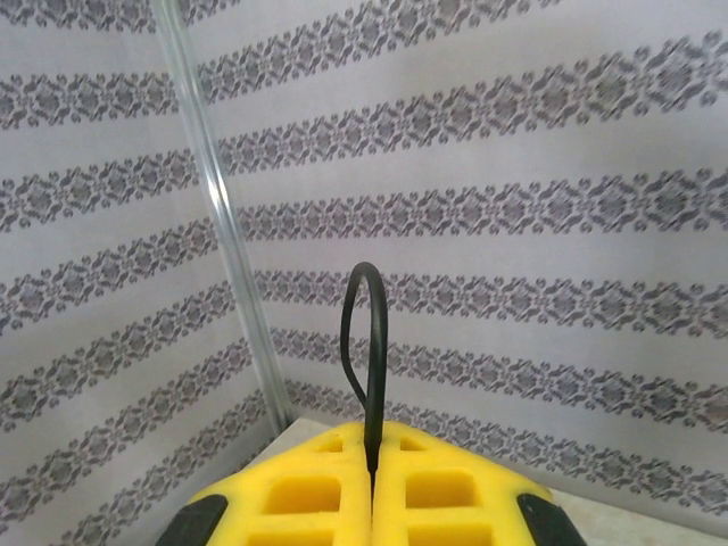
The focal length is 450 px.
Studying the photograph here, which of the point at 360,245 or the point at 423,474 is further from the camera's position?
the point at 360,245

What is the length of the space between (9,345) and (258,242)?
438mm

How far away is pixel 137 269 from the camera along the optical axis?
779 millimetres

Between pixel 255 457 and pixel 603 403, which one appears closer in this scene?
pixel 603 403

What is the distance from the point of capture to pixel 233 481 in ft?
0.220

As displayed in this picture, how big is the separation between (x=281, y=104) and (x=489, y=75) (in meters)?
0.357

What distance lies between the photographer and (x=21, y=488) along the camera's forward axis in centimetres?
65.0

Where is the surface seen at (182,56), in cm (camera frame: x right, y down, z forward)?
(-33.4, -40.7, 81.5)

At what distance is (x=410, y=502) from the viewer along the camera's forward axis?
72mm

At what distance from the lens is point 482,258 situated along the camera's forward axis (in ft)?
2.166

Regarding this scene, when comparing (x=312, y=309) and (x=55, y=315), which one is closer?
(x=55, y=315)

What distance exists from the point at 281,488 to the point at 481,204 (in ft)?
1.981

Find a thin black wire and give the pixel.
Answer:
(370, 340)

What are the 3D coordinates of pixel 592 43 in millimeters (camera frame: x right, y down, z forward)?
(254, -261, 494)

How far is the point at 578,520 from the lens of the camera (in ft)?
2.202

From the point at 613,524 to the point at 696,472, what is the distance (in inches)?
5.54

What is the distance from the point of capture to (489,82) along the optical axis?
567 mm

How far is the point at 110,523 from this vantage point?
757mm
